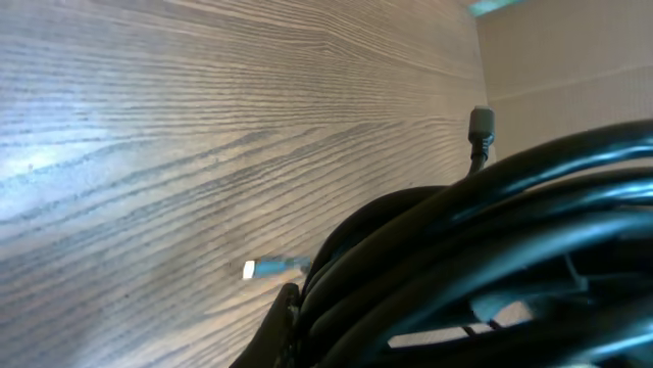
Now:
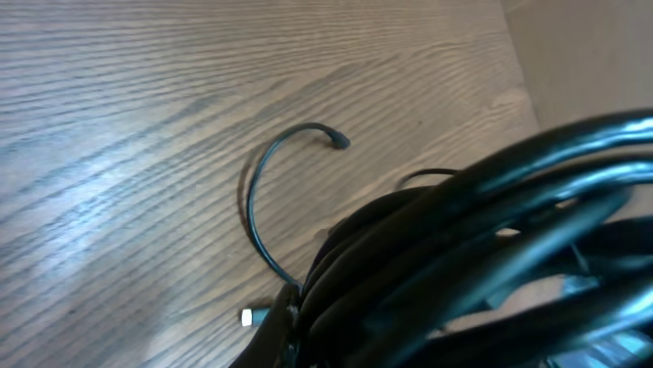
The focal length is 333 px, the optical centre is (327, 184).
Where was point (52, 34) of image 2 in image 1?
[158, 62]
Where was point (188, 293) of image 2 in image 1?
[213, 298]
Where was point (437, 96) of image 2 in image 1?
[427, 162]
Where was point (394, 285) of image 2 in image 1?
on the gripper
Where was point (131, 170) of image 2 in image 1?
[191, 183]
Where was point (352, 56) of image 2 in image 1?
[368, 117]
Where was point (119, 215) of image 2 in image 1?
[175, 219]
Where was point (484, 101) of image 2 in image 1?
[462, 173]
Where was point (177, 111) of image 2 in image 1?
[233, 140]
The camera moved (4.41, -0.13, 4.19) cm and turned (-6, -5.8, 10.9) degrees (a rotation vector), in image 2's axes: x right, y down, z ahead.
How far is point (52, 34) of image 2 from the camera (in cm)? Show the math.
Same point in image 1: (158, 62)
Lens distortion: small
Corrected for the turn = (158, 62) rotated by (6, 5.8, -10.9) degrees = (170, 59)
Shift in x = 170 − 52 = 118 px
Pixels from centre = 170 − 327 = -157 px
Depth = (focal length × move right − pixels from centre × move ahead) / shift = (333 × 4.41 − (-157) × 4.19) / 118 = (1468.53 − (-657.83)) / 118 = 2126.36 / 118 = 18.0 cm
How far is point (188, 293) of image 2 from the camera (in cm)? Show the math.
Same point in image 1: (213, 298)
Lens distortion: small
Corrected for the turn = (213, 298) rotated by (6, 5.8, -10.9) degrees = (271, 273)
Shift in x = 271 − 188 = 83 px
Pixels from centre = 271 − 327 = -56 px
Depth = (focal length × move right − pixels from centre × move ahead) / shift = (333 × 4.41 − (-56) × 4.19) / 83 = (1468.53 − (-234.64)) / 83 = 1703.17 / 83 = 20.5 cm
